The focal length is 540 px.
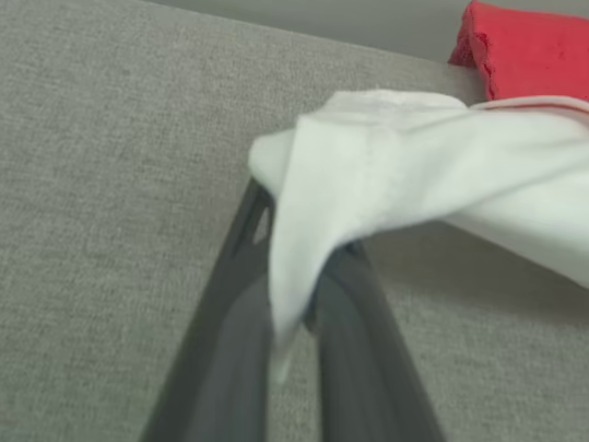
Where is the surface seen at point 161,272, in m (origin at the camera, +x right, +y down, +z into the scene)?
(-0.039, 0.015, 0.157)

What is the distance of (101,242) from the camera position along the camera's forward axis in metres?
0.156

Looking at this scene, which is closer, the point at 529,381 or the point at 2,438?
the point at 2,438

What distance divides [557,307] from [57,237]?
16.3cm

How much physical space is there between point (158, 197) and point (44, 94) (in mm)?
57

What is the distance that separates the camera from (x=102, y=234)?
15.7 cm

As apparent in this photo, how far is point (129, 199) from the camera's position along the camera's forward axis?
0.165m

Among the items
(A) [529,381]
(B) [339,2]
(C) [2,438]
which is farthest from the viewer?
(B) [339,2]

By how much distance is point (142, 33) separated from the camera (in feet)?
0.684

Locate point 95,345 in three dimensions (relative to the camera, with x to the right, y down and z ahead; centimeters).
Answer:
(-5.2, 3.2, 14.3)

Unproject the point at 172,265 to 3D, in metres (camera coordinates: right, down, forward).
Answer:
(-0.036, 0.012, 0.158)

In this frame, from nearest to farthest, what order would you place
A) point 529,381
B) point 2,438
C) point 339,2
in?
point 2,438 → point 529,381 → point 339,2

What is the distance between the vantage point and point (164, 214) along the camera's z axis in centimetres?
16.5

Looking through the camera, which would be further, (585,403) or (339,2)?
(339,2)

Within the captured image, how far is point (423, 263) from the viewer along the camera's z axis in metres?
0.183

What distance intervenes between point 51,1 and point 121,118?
0.074 metres

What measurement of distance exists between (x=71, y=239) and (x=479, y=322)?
0.420 ft

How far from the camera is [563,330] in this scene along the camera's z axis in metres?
0.185

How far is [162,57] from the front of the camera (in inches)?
7.98

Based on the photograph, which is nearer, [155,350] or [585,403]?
[155,350]

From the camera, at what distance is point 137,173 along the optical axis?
17.0 cm

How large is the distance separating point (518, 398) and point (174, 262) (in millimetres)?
110
